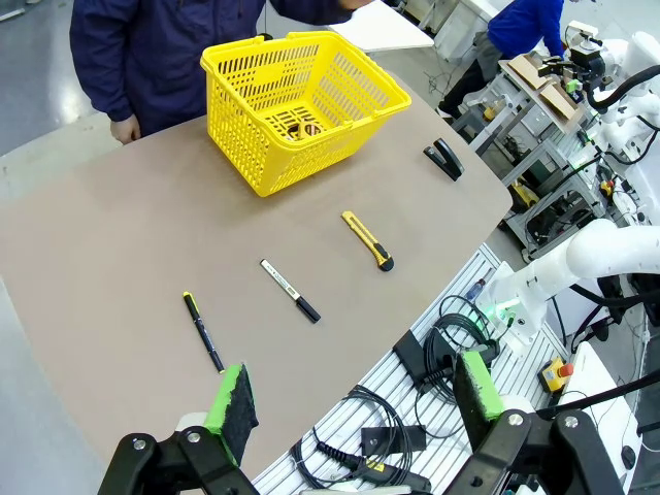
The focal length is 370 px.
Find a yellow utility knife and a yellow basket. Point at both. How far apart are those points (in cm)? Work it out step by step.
Yellow utility knife: at (386, 263), depth ≈ 71.3 cm
Yellow basket: at (273, 87), depth ≈ 74.1 cm
Difference across the image ≈ 43.7 cm
Depth difference = 74.1 − 71.3 = 2.8 cm
Distance = √(difference across the image² + depth difference²) = √(43.7² + 2.8²) = 43.8 cm
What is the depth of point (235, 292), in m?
0.581
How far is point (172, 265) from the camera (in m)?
0.558
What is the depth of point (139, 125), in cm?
80.2
